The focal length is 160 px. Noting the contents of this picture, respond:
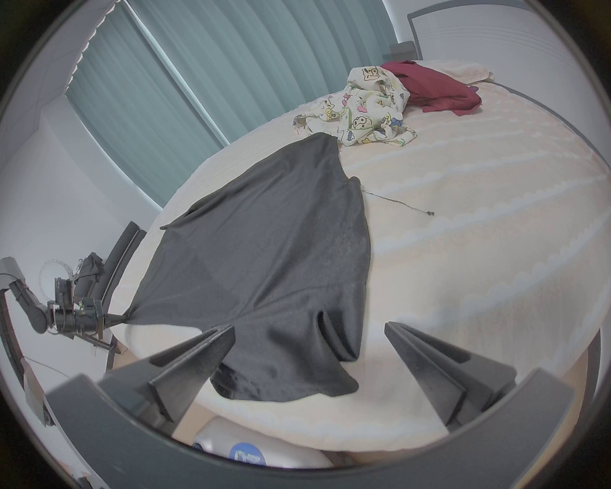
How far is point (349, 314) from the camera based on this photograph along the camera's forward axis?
12.0 cm

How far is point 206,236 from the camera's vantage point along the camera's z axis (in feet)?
1.007

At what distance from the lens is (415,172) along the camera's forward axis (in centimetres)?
18.2

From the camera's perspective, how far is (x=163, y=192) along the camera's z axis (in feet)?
5.855

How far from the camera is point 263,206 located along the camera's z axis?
0.882 ft

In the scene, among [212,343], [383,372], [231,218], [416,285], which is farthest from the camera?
[231,218]

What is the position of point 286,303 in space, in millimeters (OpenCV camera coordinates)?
(-17, 54, 146)

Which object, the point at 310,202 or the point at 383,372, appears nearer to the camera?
the point at 383,372

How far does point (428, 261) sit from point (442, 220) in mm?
50

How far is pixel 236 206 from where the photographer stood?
313 millimetres

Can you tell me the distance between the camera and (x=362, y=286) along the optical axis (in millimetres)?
131

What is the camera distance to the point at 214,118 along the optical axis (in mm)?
1190

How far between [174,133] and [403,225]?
7.013ft

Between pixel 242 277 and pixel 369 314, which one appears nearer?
pixel 369 314

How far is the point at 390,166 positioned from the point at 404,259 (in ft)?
0.489

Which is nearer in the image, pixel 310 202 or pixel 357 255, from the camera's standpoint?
pixel 357 255

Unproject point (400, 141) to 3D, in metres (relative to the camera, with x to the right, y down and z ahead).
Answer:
(0.155, -0.168, 0.217)

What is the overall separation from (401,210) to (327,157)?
0.171 m

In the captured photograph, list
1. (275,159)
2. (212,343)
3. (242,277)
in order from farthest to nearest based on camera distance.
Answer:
(275,159) > (242,277) > (212,343)

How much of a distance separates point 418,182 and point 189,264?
0.394m

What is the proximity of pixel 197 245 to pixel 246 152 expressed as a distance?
52.5 centimetres

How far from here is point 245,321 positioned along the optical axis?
15.2 centimetres

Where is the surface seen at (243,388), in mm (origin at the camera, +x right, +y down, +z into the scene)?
(-57, 132, 117)
